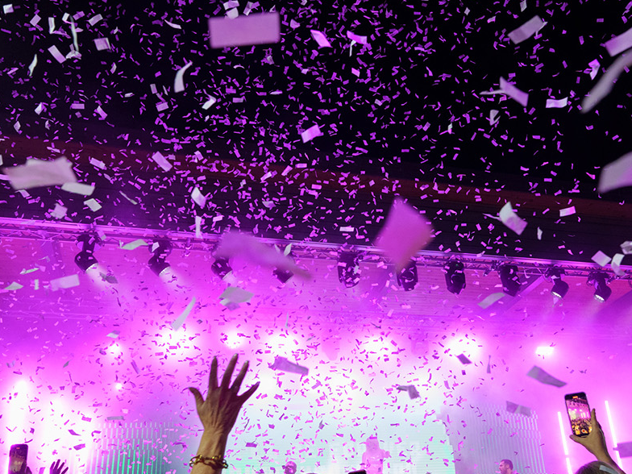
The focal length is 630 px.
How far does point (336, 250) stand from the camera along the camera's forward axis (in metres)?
9.25

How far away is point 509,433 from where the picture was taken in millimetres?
15342

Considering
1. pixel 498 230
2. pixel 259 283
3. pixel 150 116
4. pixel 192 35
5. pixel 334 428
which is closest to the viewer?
pixel 192 35

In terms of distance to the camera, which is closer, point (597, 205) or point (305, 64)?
point (305, 64)

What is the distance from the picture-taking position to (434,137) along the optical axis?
8447 mm

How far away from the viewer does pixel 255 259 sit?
375 inches

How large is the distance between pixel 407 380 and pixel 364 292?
361cm

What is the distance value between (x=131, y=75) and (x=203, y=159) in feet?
4.96

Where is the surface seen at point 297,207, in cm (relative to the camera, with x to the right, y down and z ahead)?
(-24, -41, 881)

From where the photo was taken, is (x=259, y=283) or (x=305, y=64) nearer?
(x=305, y=64)

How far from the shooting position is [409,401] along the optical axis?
15.1 meters

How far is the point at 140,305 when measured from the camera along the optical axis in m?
13.2

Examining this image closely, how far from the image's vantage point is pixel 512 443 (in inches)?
602

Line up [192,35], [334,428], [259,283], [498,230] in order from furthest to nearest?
[334,428] > [259,283] > [498,230] > [192,35]

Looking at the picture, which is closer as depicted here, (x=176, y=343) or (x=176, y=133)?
(x=176, y=133)

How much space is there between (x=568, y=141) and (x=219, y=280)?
7128 millimetres

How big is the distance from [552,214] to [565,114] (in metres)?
2.04

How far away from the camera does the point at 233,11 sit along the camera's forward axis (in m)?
6.19

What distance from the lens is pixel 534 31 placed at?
6.59m

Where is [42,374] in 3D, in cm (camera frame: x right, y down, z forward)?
(-535, 270, 1273)

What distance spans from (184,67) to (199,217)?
6.98 ft

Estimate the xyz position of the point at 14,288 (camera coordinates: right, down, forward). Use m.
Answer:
(-5.75, 0.98, 12.44)

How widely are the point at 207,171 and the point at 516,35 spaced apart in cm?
419
